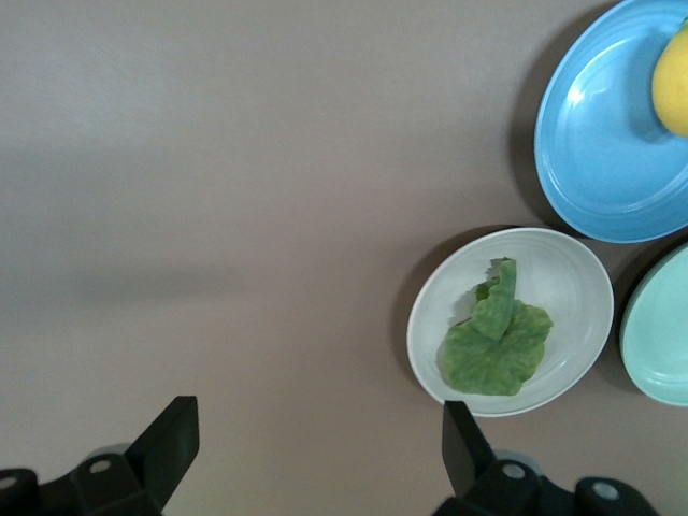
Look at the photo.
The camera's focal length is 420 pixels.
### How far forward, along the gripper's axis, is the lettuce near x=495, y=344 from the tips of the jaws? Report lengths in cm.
24.0

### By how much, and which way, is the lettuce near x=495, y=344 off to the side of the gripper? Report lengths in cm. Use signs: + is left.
-15.4

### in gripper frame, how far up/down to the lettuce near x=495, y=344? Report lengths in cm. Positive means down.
3.9

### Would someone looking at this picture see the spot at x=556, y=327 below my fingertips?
no

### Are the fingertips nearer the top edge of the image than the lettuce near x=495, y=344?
no

